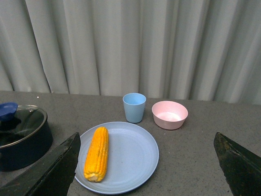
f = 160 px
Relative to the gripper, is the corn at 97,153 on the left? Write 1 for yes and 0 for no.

1

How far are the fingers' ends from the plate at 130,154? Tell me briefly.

approx 14.2 in

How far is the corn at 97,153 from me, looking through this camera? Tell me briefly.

15.1 in or so.

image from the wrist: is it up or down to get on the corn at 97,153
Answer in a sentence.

It has to go down to point at the corn at 97,153.

